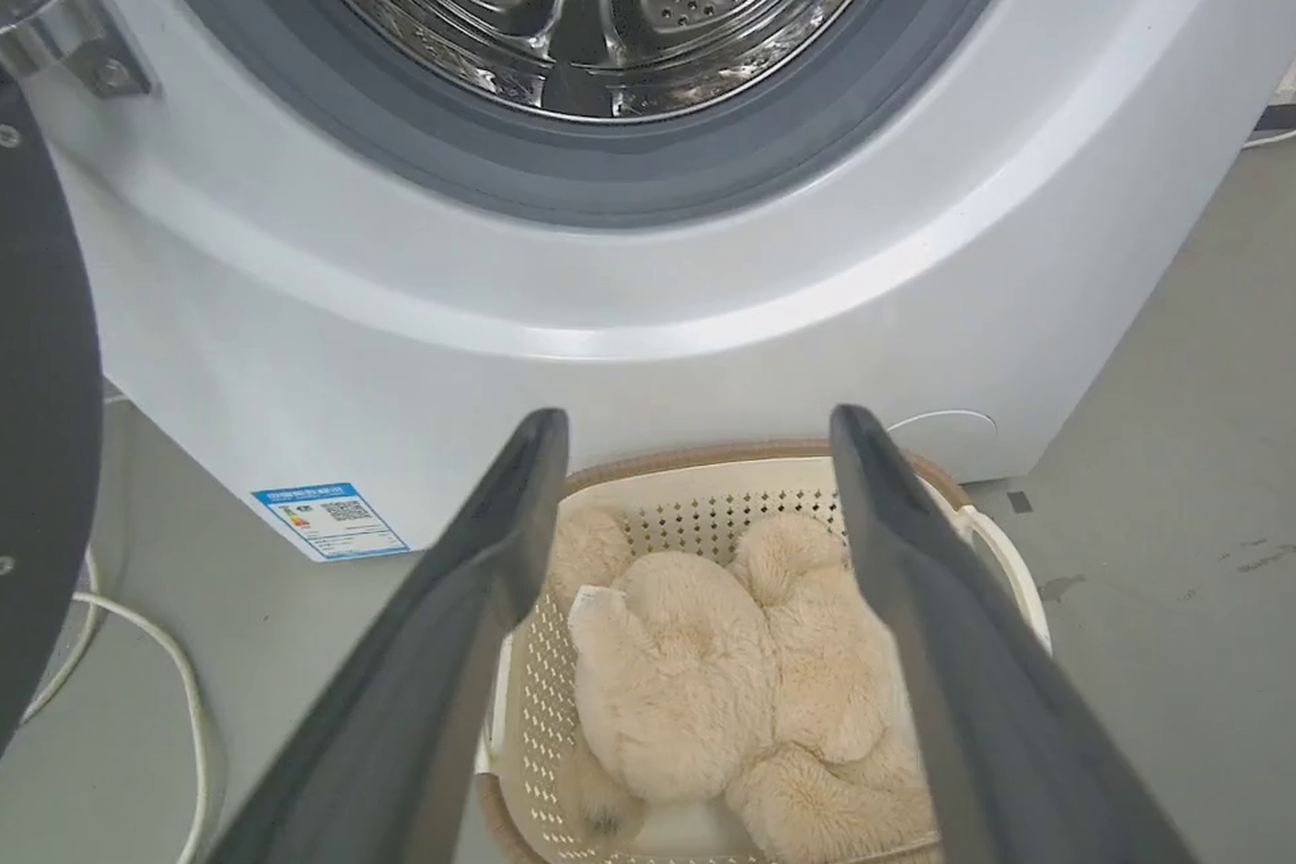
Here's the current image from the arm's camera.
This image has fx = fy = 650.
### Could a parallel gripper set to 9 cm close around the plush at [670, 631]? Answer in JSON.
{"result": false}

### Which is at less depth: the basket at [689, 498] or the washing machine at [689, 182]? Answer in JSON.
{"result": "washing machine"}

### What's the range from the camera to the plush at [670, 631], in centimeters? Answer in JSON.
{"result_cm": 36.8}

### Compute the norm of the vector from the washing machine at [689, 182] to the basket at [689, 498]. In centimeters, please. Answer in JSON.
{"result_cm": 23.1}

